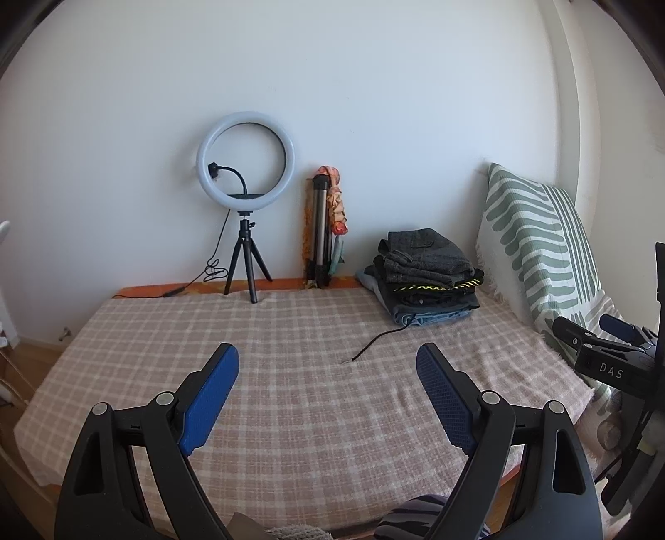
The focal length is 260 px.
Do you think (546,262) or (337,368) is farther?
(546,262)

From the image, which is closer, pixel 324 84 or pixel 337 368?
pixel 337 368

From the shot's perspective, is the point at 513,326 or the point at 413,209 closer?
the point at 513,326

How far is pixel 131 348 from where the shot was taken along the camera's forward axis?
395 millimetres

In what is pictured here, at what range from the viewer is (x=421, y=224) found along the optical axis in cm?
71.3

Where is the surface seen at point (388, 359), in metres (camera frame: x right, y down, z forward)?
(0.110, 0.155, 0.438)

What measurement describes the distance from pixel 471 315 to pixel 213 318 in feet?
2.053

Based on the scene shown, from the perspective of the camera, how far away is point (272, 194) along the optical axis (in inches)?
22.38

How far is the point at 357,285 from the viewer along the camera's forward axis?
2.280ft

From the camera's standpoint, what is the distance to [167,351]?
1.331 feet

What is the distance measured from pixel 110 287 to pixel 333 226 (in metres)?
0.757

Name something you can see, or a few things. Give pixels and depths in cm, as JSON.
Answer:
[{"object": "orange cloth", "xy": [335, 201], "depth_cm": 59.1}, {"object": "checked bed cover", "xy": [290, 374], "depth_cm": 39.5}, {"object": "black drawstring", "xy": [368, 346], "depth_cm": 46.6}, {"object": "small tripod", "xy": [245, 232], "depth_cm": 57.7}]

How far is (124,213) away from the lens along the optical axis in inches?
21.37

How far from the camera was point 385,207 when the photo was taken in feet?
2.216

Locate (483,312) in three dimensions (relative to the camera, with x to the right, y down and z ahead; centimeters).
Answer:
(41.6, 10.1, 58.9)

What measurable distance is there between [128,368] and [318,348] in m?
0.378

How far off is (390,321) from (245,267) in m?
0.389

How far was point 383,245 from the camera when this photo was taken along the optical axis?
26.45 inches
